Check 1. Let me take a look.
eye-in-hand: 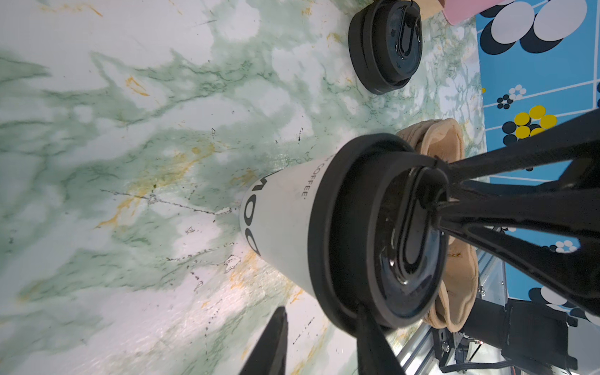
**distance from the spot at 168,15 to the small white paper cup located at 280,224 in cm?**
14.4

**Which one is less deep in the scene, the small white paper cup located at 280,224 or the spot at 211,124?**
small white paper cup located at 280,224

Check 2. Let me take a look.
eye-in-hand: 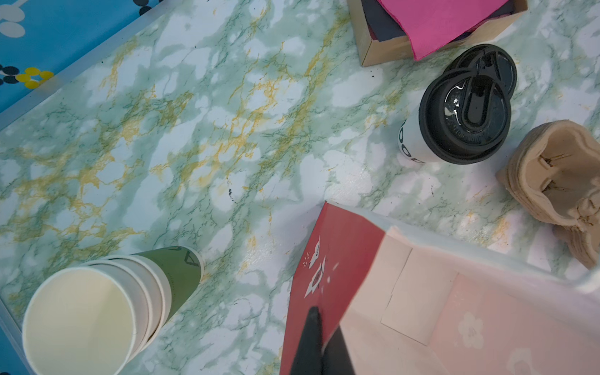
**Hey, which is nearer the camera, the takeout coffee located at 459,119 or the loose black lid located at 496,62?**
takeout coffee

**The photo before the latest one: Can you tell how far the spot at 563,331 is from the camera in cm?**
29.6

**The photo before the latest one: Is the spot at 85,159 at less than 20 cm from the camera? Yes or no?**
yes

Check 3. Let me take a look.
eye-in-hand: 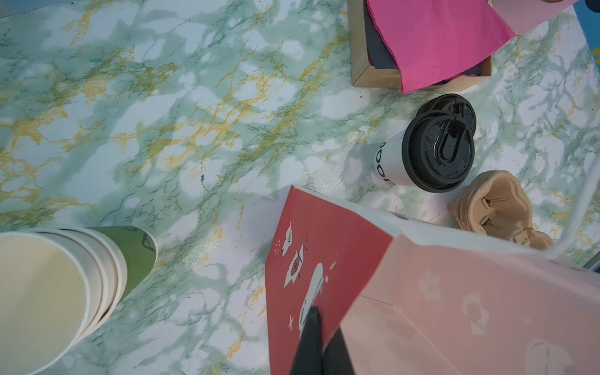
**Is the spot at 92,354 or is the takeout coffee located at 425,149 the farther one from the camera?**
spot at 92,354

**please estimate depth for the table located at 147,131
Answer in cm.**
32.1

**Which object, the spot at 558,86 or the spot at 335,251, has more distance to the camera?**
spot at 558,86

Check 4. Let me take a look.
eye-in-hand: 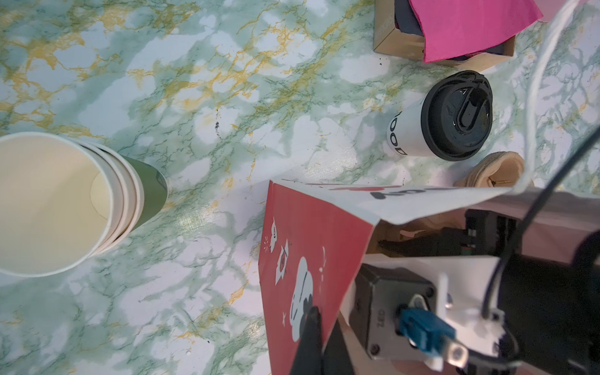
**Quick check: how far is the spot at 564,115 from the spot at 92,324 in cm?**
82.3

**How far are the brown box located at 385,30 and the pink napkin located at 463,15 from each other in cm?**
11.4

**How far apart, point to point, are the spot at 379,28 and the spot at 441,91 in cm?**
15.0

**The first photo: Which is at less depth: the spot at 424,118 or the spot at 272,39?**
spot at 272,39

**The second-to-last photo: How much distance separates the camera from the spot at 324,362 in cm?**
6.7

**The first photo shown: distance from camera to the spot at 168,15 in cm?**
15.6

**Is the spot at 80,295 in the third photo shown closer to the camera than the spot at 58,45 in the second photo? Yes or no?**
yes

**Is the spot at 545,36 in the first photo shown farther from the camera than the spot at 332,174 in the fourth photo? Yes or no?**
yes

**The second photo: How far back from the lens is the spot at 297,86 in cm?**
34.2

